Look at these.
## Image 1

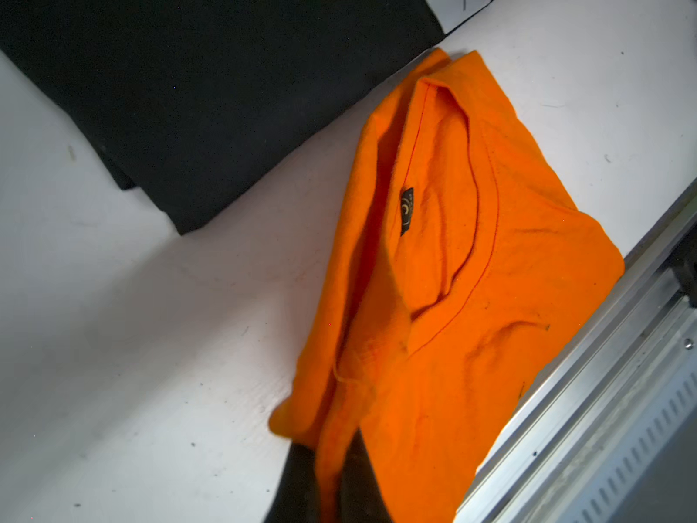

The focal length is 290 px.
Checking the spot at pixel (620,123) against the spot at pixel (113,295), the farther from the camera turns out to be the spot at pixel (620,123).
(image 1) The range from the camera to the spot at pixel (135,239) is 14.9 centimeters.
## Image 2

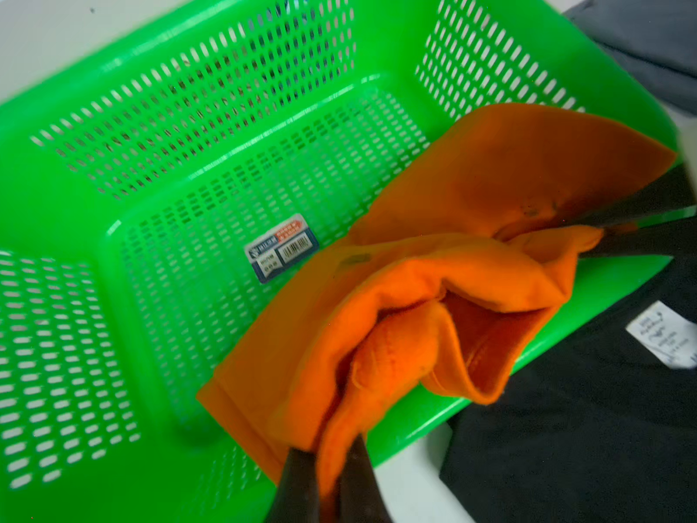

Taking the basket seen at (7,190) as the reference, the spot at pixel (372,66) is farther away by 9.4 centimeters.
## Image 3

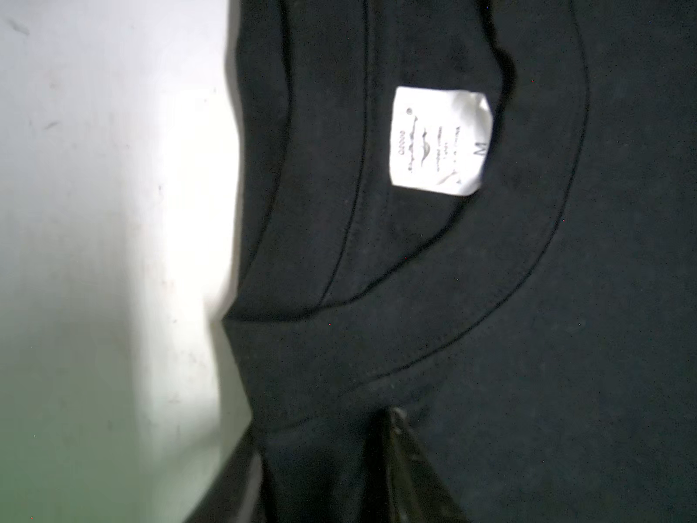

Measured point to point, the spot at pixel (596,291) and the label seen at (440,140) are 6.6 centimeters apart.
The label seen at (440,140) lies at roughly 9.1 centimeters from the camera.
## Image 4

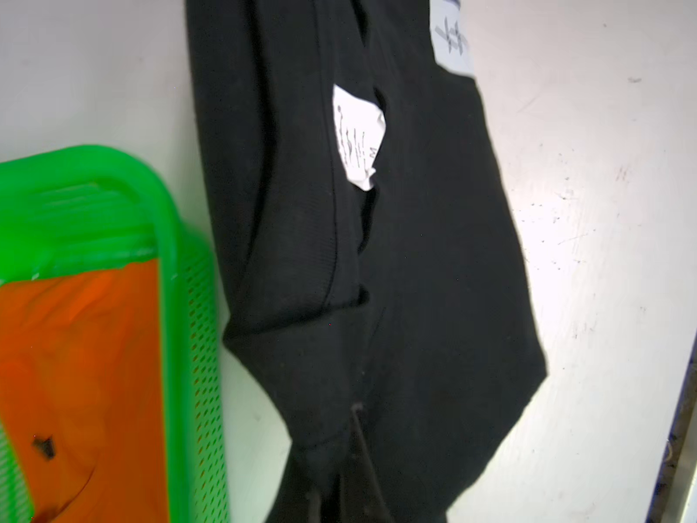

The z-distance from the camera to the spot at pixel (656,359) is 21.8 centimeters.
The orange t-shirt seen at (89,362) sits 22.7 centimeters from the camera.
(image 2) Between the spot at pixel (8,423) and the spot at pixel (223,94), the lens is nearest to the spot at pixel (8,423).
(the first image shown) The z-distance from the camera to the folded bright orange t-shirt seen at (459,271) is 18.4 centimeters.
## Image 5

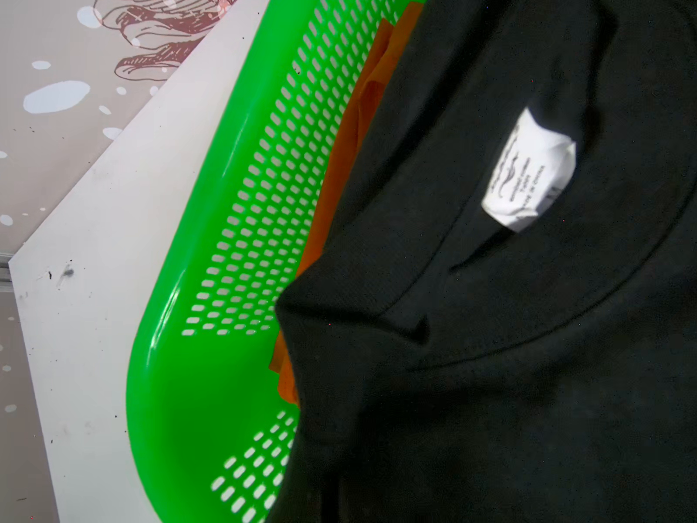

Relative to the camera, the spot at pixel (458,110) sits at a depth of 8.7 centimeters.
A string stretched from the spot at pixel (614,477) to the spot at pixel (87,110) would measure 49.6 centimeters.
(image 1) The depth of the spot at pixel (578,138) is 23.9 centimeters.
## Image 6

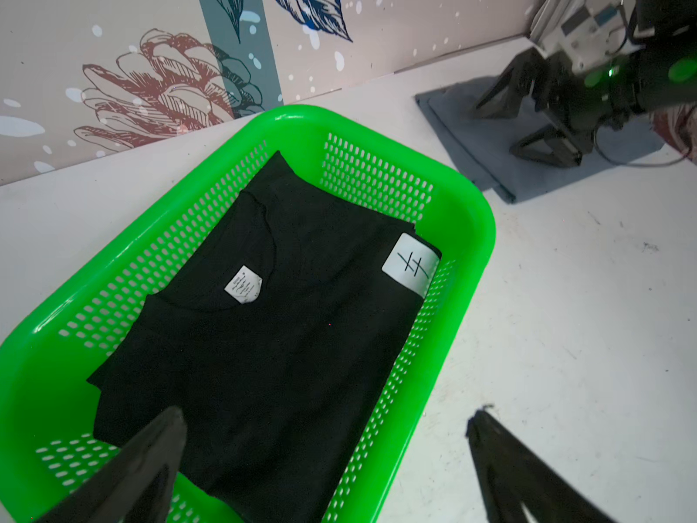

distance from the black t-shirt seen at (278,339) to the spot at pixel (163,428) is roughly 18.8 centimeters
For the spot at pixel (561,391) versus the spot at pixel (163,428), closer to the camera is the spot at pixel (163,428).
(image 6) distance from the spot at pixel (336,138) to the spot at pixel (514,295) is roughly 25.8 centimeters
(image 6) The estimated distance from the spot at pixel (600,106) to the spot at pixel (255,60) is 43.7 centimeters.
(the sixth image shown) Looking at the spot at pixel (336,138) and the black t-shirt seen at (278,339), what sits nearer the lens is the black t-shirt seen at (278,339).
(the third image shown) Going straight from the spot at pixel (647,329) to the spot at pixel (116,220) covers 17.0 centimeters.
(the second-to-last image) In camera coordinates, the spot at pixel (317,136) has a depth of 17.9 centimeters.
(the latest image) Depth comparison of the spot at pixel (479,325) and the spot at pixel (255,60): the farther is the spot at pixel (255,60).
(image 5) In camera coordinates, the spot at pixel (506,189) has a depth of 9.4 centimeters.
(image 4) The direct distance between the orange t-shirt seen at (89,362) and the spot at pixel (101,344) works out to 1.8 centimeters.
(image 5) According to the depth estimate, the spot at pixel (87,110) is 31.8 centimeters from the camera.
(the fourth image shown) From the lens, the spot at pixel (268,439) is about 24.8 centimeters away.
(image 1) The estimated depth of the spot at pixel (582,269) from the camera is 21.3 centimeters.
